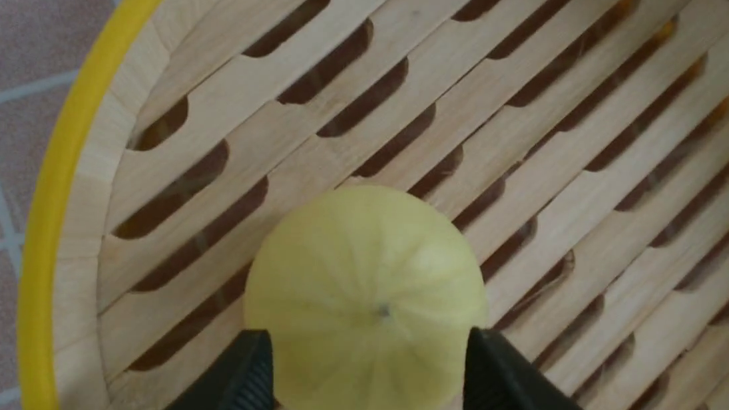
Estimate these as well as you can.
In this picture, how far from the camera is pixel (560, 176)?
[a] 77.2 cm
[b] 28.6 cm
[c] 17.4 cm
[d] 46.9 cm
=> c
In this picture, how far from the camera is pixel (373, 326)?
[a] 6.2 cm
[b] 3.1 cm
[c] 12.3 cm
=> c
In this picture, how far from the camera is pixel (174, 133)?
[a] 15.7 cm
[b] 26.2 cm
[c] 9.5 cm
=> a
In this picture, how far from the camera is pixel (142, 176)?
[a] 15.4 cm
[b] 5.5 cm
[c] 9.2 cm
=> a
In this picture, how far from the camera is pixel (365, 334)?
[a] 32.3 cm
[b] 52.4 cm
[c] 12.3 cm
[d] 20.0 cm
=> c
